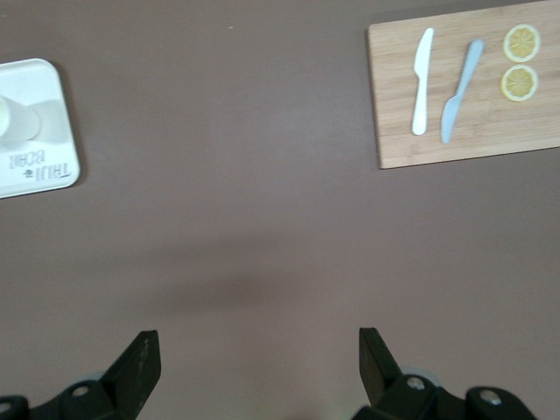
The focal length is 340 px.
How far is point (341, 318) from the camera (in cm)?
62.3
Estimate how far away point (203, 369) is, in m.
0.636
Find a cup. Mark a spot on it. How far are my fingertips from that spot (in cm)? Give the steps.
Where the fingertips would meet: pixel (259, 334), depth ≈ 16.4 cm
Cup: pixel (20, 124), depth ≈ 54.6 cm
Ahead = object depth − fingertip depth = 54.6 − 16.4 = 38.2 cm
Right of the fingertips ≈ -41.5 cm
Down from the fingertips ≈ -20.1 cm
Total distance = √(ahead² + right² + down²) = √(38.2² + (-41.5)² + (-20.1)²) = 59.9 cm
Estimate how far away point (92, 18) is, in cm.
57.1
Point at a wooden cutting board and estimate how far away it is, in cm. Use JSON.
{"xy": [493, 124], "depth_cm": 57.0}
